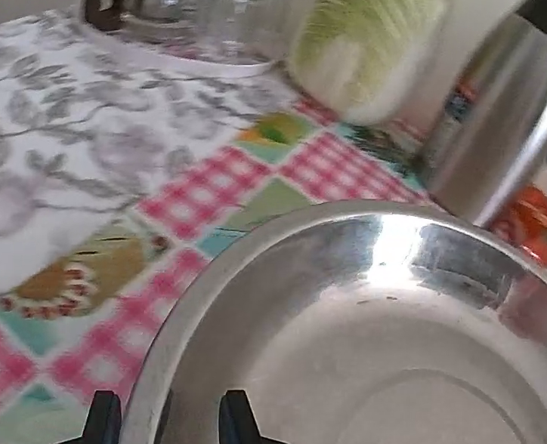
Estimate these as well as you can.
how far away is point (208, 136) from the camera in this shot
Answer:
It's roughly 0.395 meters from the lens.
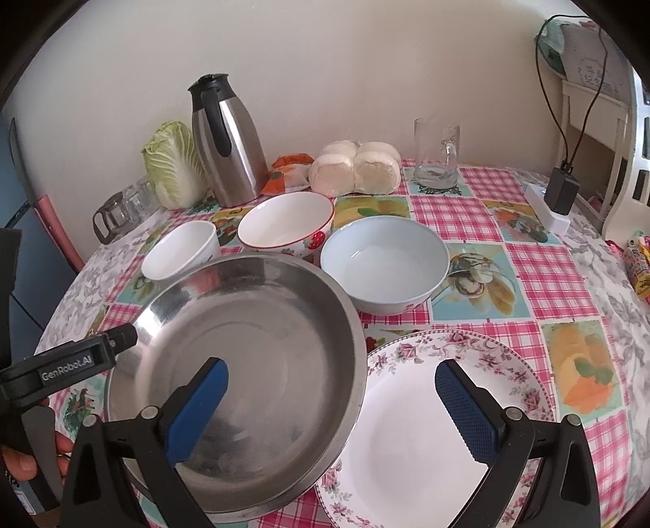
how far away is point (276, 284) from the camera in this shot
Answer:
It's roughly 0.227 meters from the lens.
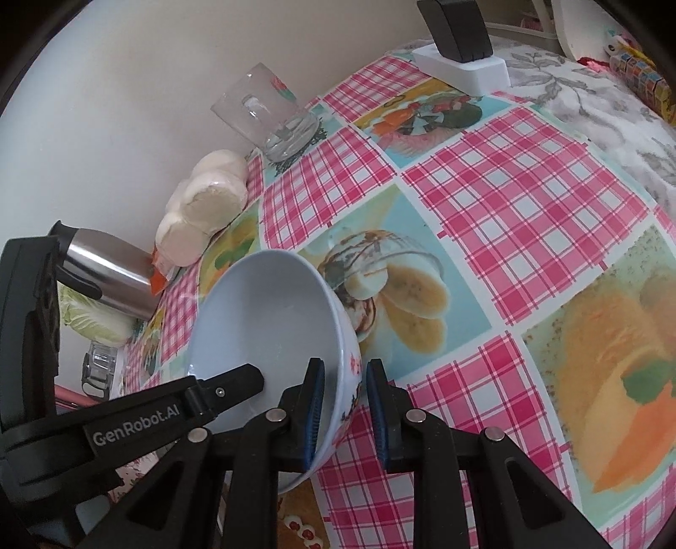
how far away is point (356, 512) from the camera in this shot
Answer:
It's roughly 0.102 meters from the lens.
